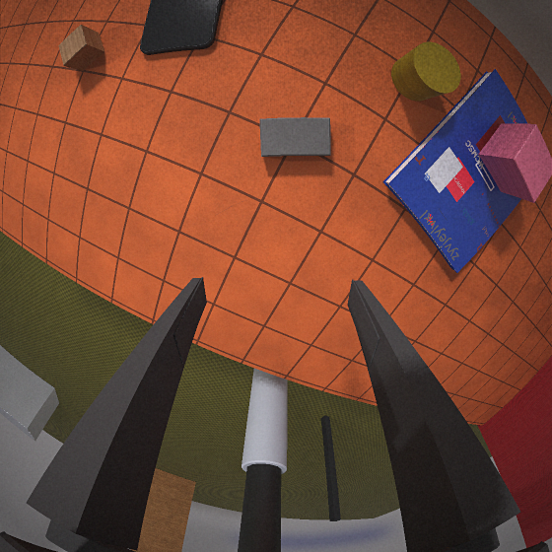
Operator: Compute the up-down displacement of the book from the gripper's pointing axis in the tool frame. I need it in centimetres. Digits only. Use signs: + is down.
Robot: -5.7
Operator: Is the gripper pointing at the block located at (295, 136) tightly enough, meaning within 4 cm?
Robot: No.
Operator: What depth would a depth sensor at the camera report for the cylinder? I need it in centimetres. Digits only.
Robot: 12.4
Operator: Please give the three-axis offset from the jaws to the block located at (517, 160). I need it in centimetres. Digits only. Use signs: + is right and down and forward.
Robot: 18.8, -8.3, 5.5
Operator: Along the gripper's pointing direction, how far is the fingertip plane from the book? I need it in centimetres. Digits only.
Robot: 10.3
